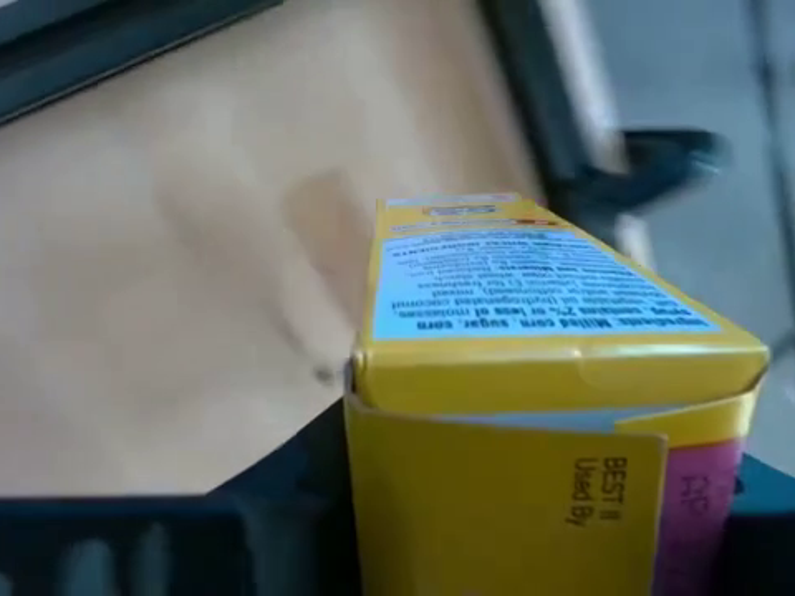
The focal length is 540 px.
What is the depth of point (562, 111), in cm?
21.0
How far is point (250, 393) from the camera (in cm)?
19.5
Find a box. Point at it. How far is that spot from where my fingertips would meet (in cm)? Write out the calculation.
Where the fingertips would meet: at (495, 396), depth: about 11.0 cm
Box: at (550, 399), depth: about 5.2 cm
Forward = object depth - fingertip depth = 5.2 - 11.0 = -5.8 cm
Right of the fingertips: about 0.0 cm
Down from the fingertips: about -1.0 cm
Total distance = sqrt(forward^2 + right^2 + down^2) = sqrt((-5.8)^2 + 0.0^2 + (-1.0)^2) = 5.9 cm
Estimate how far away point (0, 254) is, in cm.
15.3
